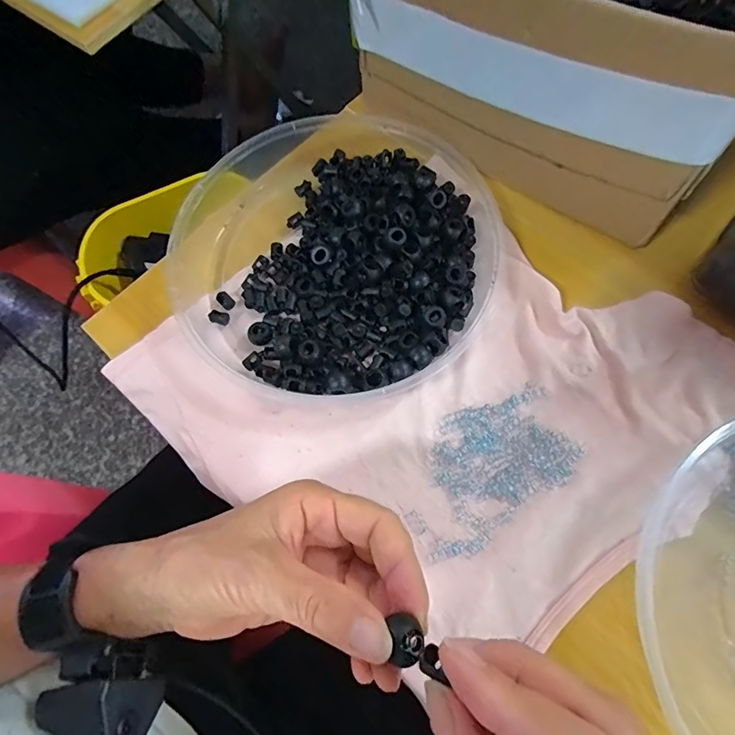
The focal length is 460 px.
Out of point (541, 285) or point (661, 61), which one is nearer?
point (661, 61)

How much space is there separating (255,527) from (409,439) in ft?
0.42

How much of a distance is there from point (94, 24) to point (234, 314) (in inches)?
15.94

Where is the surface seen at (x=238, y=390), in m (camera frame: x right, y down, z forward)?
(-0.091, 0.016, 0.323)

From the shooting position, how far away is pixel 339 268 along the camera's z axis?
0.34 metres

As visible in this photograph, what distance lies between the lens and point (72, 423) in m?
0.86

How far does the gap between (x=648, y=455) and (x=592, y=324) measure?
0.308 feet

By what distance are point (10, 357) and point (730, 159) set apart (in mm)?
1145

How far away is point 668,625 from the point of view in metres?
0.26

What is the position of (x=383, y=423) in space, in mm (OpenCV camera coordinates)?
(10, 38, 309)

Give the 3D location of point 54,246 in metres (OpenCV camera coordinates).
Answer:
(-0.499, -0.192, 0.726)

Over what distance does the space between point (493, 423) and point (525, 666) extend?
0.17 metres

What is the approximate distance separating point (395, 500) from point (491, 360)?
11.8cm

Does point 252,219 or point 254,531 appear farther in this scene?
point 252,219

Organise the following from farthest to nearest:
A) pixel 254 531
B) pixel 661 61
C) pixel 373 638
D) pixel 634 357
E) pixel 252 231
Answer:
pixel 252 231, pixel 634 357, pixel 661 61, pixel 254 531, pixel 373 638

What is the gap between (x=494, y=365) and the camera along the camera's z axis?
0.32 metres

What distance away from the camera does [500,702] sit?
0.13 metres

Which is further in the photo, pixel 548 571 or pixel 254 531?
pixel 548 571

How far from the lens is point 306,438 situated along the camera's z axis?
1.026 ft

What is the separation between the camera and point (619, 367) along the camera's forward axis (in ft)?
1.02

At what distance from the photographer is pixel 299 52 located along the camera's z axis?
111.7 cm

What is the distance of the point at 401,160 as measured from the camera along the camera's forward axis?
0.36 m

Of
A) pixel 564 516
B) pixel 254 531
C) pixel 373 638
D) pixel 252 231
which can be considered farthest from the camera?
pixel 252 231
